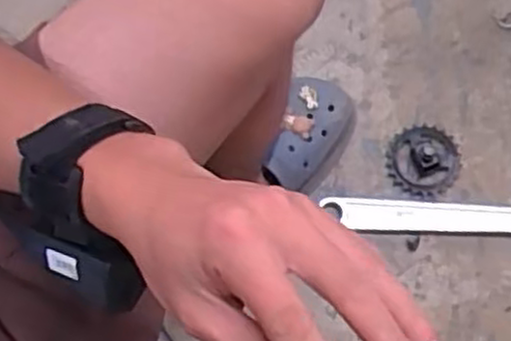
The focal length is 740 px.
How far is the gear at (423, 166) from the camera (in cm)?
86.0
